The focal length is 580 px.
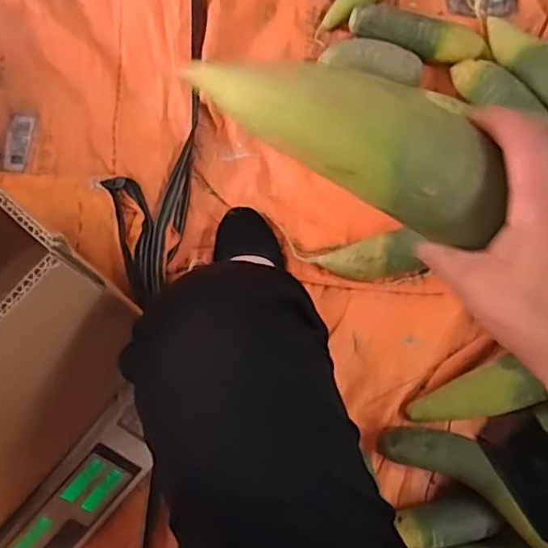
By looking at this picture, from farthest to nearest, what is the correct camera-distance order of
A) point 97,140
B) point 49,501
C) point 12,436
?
point 97,140
point 49,501
point 12,436

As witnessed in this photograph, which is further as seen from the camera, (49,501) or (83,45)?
(83,45)

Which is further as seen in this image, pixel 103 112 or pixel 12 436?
pixel 103 112

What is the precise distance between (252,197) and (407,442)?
376mm

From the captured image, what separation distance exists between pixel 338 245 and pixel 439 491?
1.122 feet

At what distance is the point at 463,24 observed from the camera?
34.03 inches

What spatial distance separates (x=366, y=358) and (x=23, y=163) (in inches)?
21.32

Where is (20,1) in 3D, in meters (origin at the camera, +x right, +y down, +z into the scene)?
(-0.356, -0.380, 0.800)

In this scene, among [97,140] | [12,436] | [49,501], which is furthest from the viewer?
[97,140]

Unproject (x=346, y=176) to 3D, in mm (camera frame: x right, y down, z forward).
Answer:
(37, -50, 304)

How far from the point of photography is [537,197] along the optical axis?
0.968ft

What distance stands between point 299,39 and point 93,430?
0.605 metres

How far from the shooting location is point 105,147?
2.569ft

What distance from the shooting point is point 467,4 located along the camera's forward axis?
0.901 metres

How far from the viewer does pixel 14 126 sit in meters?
0.800

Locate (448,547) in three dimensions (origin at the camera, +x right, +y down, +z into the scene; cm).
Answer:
(20.7, 32.9, 69.6)

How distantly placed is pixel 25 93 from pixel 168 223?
289mm

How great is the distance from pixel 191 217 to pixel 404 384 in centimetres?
36.3

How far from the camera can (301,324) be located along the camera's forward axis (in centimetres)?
34.4

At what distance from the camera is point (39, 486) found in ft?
1.940

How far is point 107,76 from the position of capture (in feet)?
2.631

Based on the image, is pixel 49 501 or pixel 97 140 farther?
pixel 97 140

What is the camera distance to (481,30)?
873 millimetres
